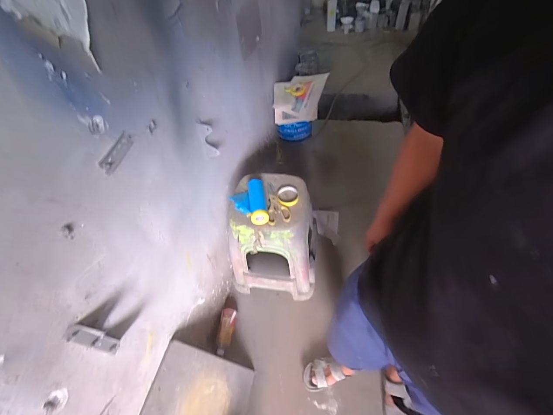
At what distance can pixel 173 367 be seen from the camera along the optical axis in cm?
85.8

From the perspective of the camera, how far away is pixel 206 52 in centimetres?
116.5

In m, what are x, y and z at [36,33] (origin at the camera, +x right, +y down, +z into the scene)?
(-0.363, -0.263, 0.410)

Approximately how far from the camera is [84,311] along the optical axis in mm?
542

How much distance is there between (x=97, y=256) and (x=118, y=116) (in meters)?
0.302

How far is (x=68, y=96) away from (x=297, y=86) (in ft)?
5.869

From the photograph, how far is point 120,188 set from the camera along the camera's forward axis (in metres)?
0.607

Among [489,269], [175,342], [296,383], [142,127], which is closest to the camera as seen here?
[489,269]

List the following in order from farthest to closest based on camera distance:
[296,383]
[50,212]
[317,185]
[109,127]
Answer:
1. [317,185]
2. [296,383]
3. [109,127]
4. [50,212]

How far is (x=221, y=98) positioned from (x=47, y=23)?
1.263 metres

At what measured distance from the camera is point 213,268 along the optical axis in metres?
1.213

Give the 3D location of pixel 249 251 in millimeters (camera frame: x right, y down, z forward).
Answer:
(-106, 175, 1074)

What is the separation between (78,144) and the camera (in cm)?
49.9

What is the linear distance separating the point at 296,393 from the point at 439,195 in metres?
1.142

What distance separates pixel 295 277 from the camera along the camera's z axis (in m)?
1.182

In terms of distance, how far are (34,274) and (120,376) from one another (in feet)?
1.235

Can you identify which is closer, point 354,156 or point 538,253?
point 538,253

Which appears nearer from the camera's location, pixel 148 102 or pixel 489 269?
pixel 489 269

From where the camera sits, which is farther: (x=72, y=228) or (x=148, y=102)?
(x=148, y=102)

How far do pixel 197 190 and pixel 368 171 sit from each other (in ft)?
5.563

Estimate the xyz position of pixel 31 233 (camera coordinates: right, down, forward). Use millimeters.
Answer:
(-391, 42, 432)

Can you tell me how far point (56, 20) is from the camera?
43.8 cm

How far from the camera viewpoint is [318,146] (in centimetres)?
224.2
